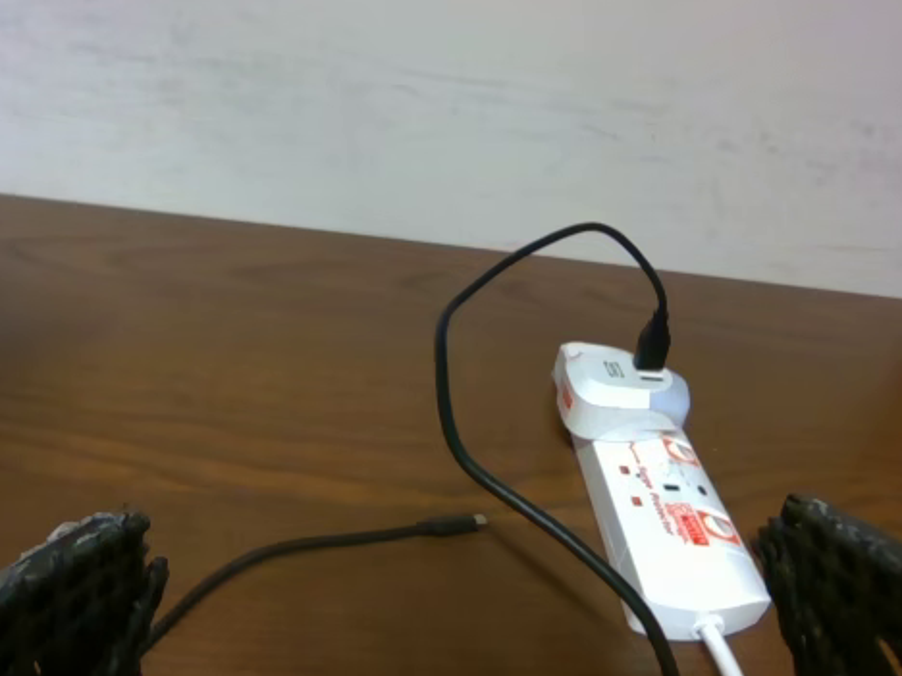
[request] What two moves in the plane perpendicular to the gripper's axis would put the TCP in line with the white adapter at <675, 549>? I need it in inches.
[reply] right by 4.2 in, down by 5.4 in
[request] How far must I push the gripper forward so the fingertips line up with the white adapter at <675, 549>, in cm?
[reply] 15.0 cm
